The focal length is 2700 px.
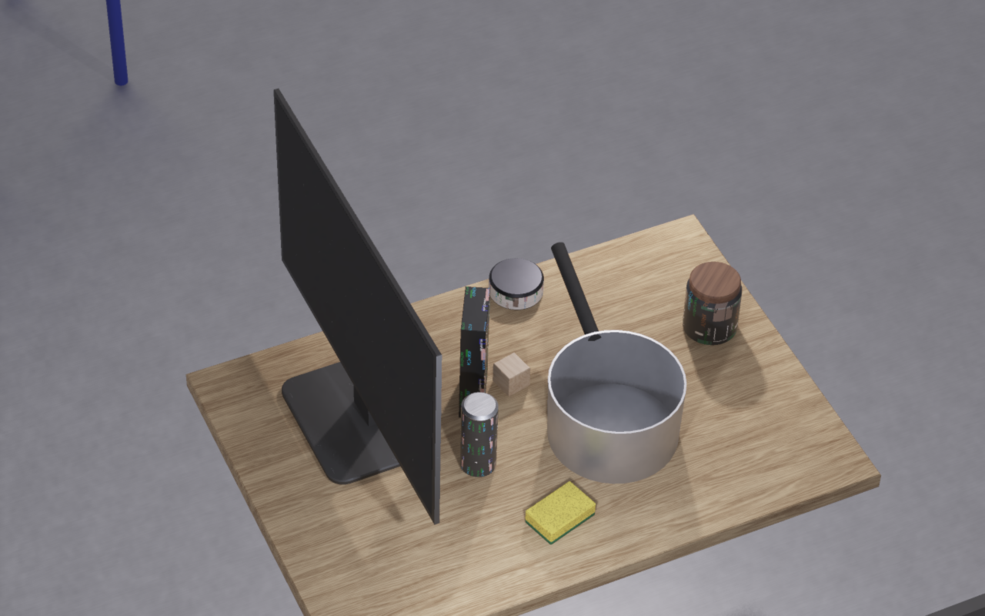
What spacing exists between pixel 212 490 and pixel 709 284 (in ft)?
3.757

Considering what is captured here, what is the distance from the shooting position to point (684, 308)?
4097mm

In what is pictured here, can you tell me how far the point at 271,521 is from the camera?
3.852 metres

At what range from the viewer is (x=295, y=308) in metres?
5.070

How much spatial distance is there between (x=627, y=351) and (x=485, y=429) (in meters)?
0.281

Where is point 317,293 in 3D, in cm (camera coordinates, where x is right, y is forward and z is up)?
(-25.7, 396.8, 2.1)

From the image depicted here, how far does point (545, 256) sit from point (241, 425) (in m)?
1.323

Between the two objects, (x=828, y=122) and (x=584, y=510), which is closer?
(x=584, y=510)

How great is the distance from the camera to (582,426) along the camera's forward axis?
3.839 meters

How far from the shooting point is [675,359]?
3.930 meters

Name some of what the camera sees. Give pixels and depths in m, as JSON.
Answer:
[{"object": "block", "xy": [511, 374], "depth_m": 4.003}, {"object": "jar", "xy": [712, 303], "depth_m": 4.040}]

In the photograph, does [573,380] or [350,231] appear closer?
[350,231]

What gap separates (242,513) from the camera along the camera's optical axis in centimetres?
472.9

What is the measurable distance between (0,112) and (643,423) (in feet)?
6.428

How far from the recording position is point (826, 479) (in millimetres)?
3930

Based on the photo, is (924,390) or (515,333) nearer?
(515,333)

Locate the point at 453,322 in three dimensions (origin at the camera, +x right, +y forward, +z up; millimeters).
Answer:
(-59, 4128, -22)

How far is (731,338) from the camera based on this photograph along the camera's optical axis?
4.108 m
